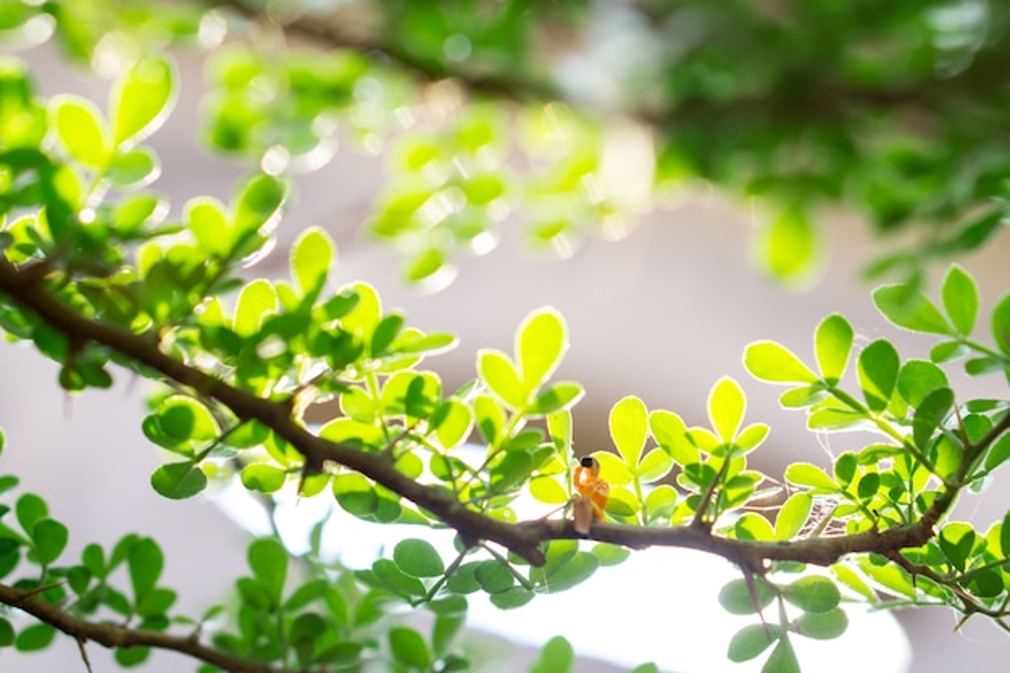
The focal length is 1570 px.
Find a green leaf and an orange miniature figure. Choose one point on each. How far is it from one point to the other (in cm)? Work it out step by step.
Green leaf: at (142, 100), depth ≈ 34.4 cm
Orange miniature figure: at (589, 494), depth ≈ 36.7 cm
Difference in the image plane ≈ 13.3 cm
Depth difference = 36.7 - 34.4 = 2.3 cm
Straight-line distance = √(difference in the image plane² + depth difference²) = √(13.3² + 2.3²) = 13.5 cm
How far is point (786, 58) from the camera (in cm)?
27.3
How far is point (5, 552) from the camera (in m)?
0.406
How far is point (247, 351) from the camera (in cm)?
34.2
